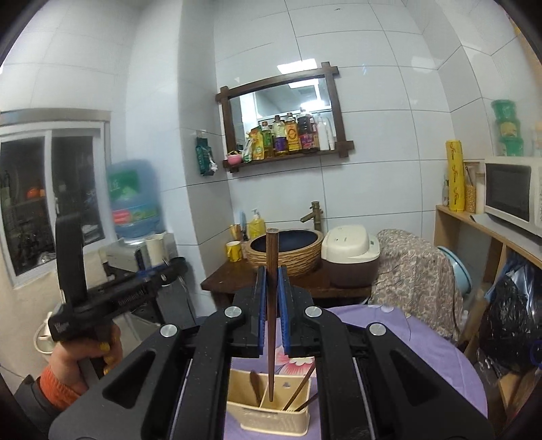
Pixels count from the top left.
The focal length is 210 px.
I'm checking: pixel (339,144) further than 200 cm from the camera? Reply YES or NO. NO
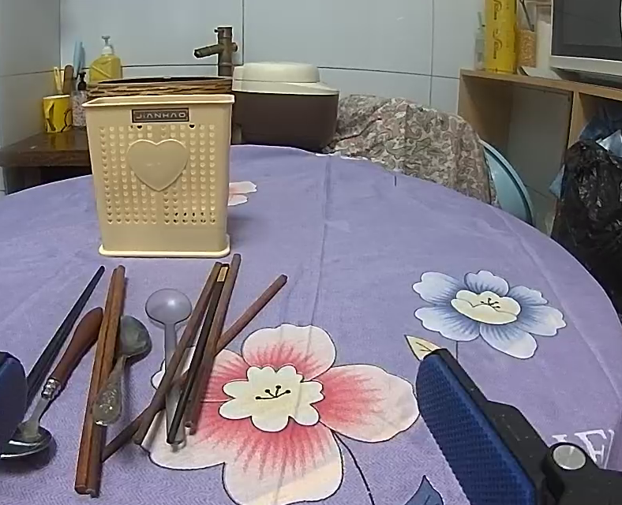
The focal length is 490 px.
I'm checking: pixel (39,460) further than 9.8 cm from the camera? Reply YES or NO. YES
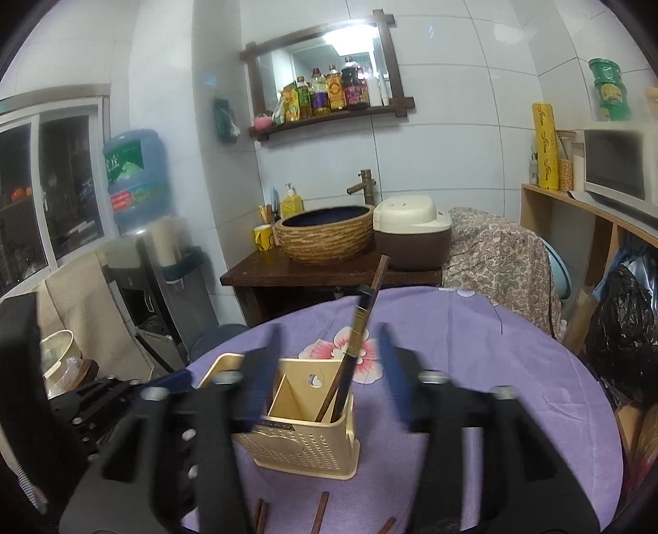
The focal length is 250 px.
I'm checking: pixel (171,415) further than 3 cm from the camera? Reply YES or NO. YES
